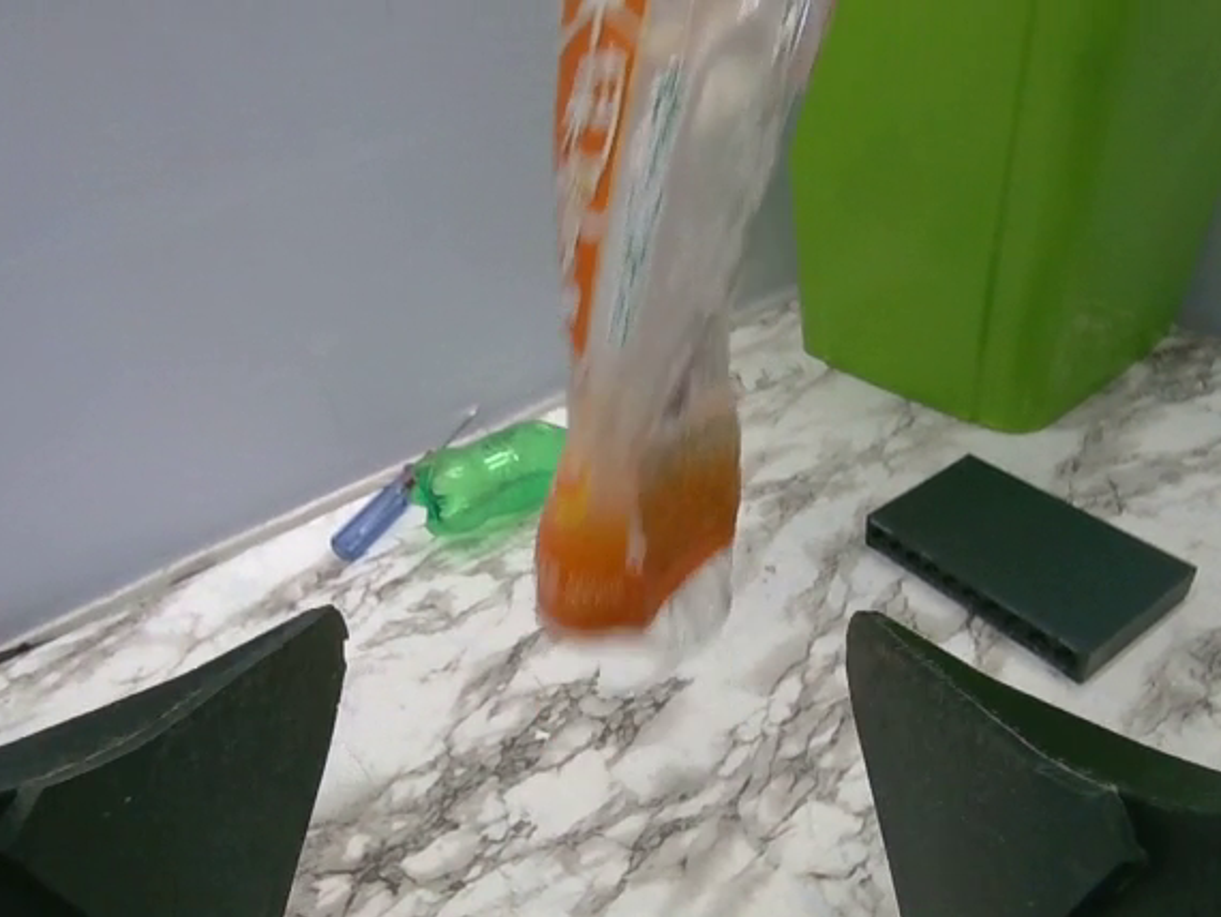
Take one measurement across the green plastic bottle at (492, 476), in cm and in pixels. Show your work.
True size: about 6.5 cm
Edge pixels: (479, 439), (509, 524)
Size in pixels = sqrt((509 - 479)^2 + (524 - 439)^2) = 90 px
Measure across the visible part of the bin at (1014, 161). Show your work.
True size: about 30.6 cm
Edge pixels: (795, 216), (1209, 216)
Size in pixels = 1209 - 795 = 414 px
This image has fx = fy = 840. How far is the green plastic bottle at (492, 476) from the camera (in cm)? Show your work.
Depth = focal length * true size / size in pixels = 840 * 6.5 / 90 = 60.7 cm
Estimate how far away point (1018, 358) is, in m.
0.589
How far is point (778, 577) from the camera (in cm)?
54.7
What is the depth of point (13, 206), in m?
0.503
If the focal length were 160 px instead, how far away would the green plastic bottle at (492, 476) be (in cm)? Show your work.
Depth = focal length * true size / size in pixels = 160 * 6.5 / 90 = 11.6 cm
